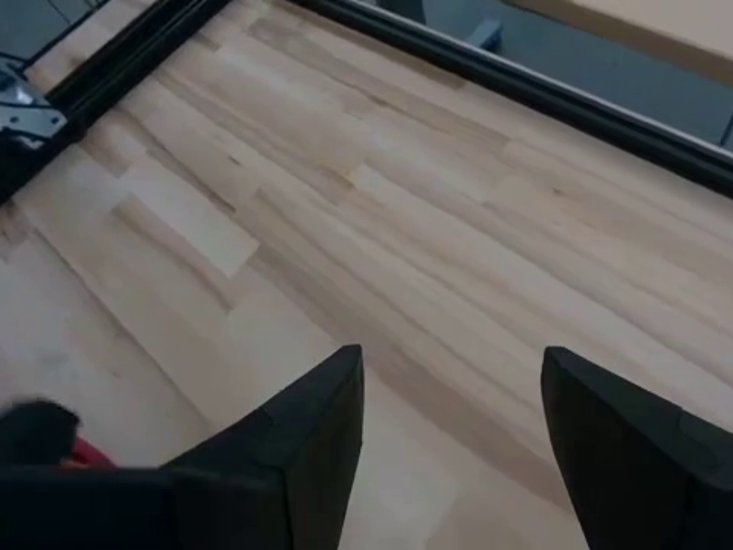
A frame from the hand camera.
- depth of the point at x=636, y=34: 0.42 m.
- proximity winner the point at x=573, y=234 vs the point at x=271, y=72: The point at x=573, y=234.
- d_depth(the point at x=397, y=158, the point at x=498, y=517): 0.15 m.
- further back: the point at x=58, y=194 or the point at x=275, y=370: The point at x=58, y=194.
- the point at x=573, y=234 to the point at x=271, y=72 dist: 0.38 m.
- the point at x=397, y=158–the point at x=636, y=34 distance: 0.24 m.
